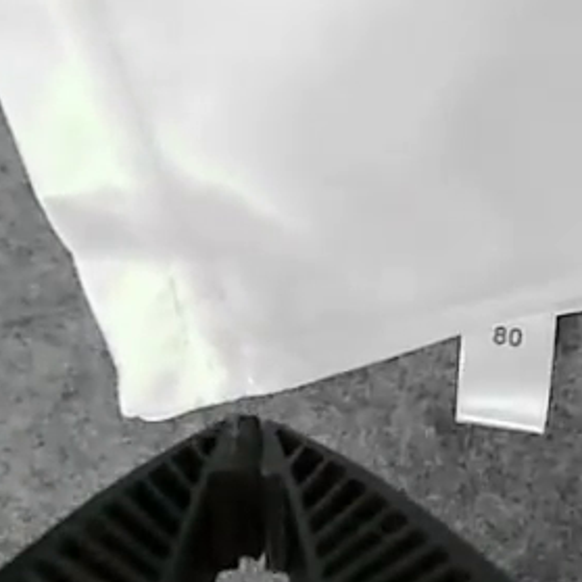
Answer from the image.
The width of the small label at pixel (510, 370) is 1.5 cm.
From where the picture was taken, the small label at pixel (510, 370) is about 15.7 cm away.
